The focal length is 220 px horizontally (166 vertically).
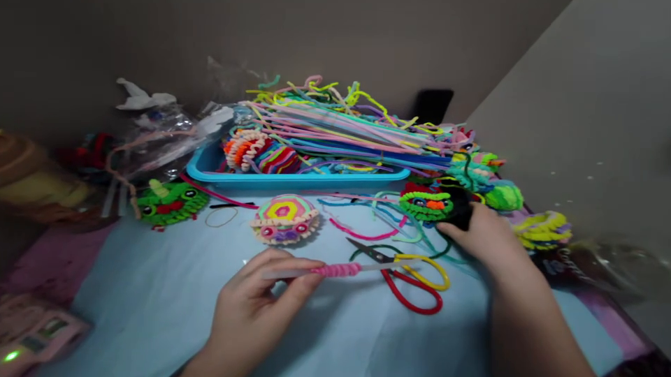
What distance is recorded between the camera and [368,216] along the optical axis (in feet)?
1.28

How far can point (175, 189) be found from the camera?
33.9 cm

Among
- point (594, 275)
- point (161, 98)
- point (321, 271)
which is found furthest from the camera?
point (161, 98)

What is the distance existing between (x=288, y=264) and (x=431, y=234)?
27.1 centimetres

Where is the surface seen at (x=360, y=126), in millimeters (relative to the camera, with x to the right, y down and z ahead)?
(47, -151, 384)

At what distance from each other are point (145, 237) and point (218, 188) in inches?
4.97

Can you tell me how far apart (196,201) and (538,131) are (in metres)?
0.67

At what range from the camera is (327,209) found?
393 millimetres

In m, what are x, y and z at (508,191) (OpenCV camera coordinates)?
(0.310, 0.005, 0.387)

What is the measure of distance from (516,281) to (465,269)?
9.8 cm

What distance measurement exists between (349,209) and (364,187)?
69mm

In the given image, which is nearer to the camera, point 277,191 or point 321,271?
point 321,271

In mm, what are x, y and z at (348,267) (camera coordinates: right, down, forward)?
(14, 100, 230)

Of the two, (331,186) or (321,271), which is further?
(331,186)

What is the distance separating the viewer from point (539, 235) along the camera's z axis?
35.3 cm

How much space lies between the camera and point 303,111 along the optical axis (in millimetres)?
395

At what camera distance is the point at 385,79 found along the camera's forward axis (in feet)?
3.39

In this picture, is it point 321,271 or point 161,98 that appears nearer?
point 321,271

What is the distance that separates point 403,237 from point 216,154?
37.4 cm

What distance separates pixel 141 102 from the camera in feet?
1.32

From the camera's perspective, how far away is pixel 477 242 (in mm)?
303

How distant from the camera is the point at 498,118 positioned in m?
0.46

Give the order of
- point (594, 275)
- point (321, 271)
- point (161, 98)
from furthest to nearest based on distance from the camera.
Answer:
point (161, 98), point (594, 275), point (321, 271)
